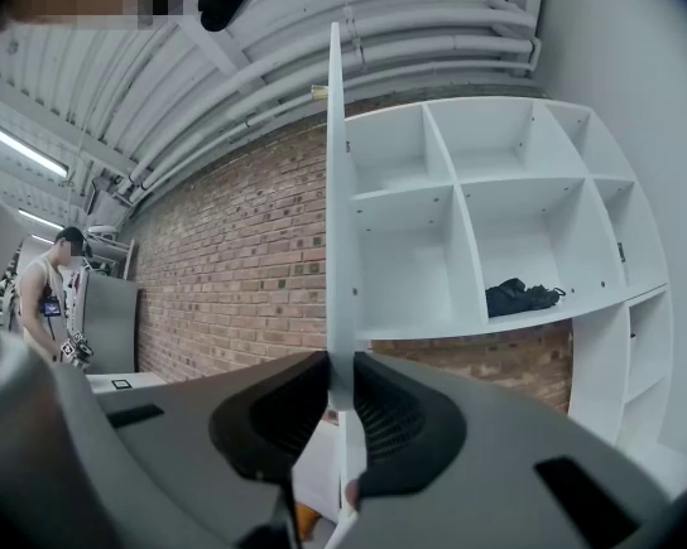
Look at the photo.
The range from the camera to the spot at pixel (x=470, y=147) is 55cm.
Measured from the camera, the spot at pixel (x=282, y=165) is 98cm away.
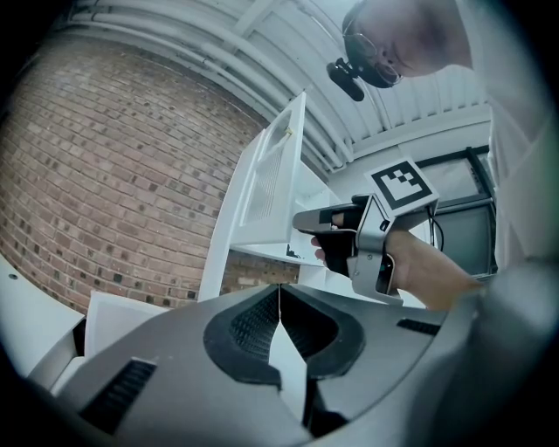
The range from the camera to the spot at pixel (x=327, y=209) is 17cm.
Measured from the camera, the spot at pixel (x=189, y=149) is 64cm away.
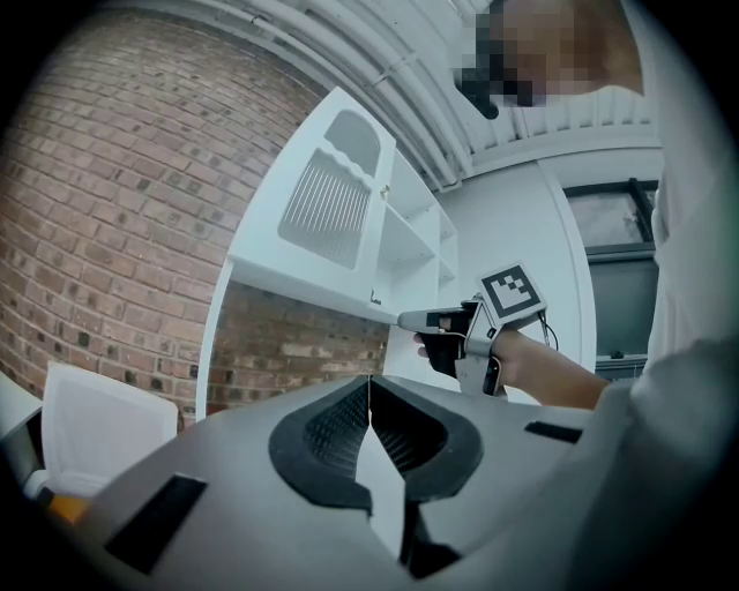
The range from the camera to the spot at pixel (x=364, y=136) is 45cm.
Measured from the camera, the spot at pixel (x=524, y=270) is 16cm away.
